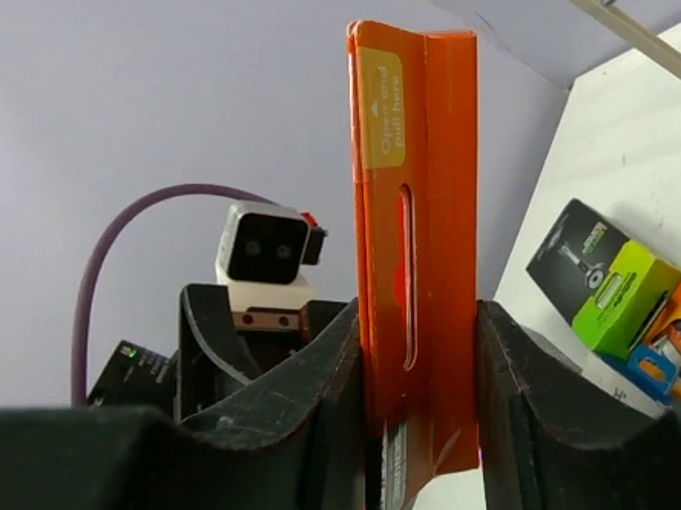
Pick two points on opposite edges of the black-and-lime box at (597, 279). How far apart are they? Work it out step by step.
True span ≈ 9.4 cm
Opposite edges: (568, 322), (628, 236)
Apparent span = √((628 - 568)² + (322 - 236)²) = 105 px
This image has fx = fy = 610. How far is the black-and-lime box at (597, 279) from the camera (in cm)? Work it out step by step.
Depth = focal length × true span / apparent span = 610 × 9.4 / 105 = 54.6 cm
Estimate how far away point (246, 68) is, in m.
0.787
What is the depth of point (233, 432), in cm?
6.9
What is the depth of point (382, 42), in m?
0.107
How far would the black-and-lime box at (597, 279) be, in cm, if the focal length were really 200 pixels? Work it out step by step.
Depth = focal length × true span / apparent span = 200 × 9.4 / 105 = 17.9 cm
